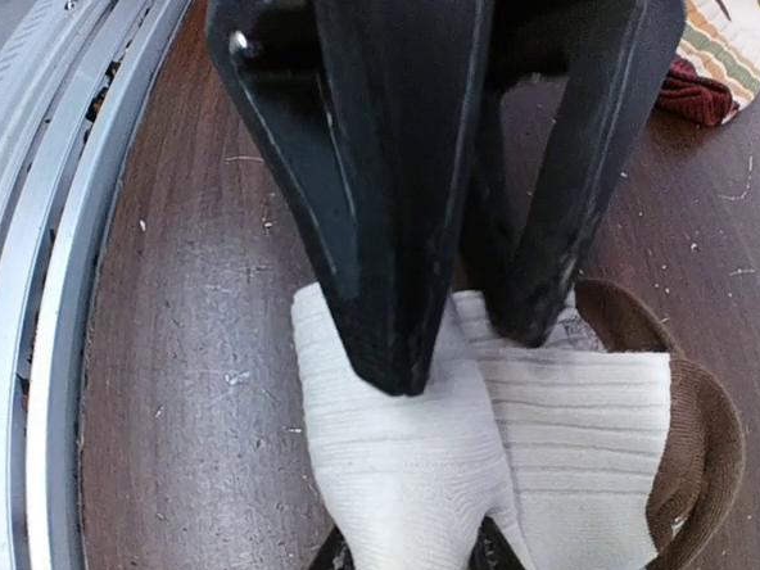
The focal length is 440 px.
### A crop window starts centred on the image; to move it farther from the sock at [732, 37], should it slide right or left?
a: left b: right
a

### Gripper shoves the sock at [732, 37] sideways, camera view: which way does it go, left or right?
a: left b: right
b

